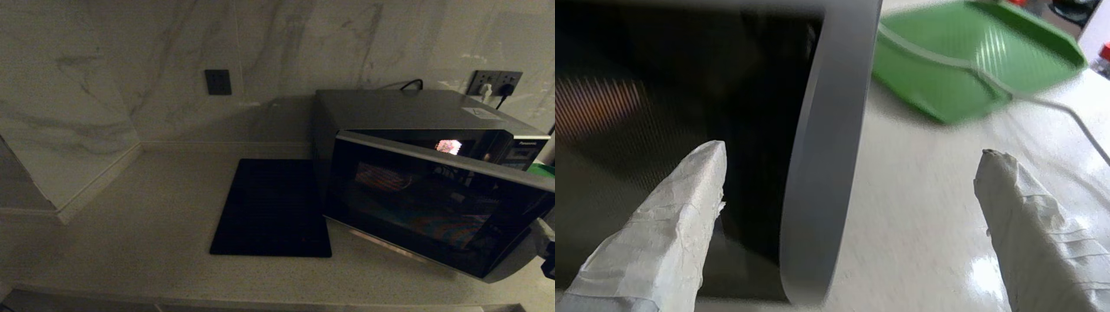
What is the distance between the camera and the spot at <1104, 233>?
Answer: Around 436mm.
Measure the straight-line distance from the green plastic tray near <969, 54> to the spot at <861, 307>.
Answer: Around 522mm.
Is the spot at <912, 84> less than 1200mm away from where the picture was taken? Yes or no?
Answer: Yes.
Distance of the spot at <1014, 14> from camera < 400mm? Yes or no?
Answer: No.
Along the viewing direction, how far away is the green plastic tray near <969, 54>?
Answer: Around 690mm.
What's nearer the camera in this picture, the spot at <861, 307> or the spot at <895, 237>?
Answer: The spot at <861, 307>.
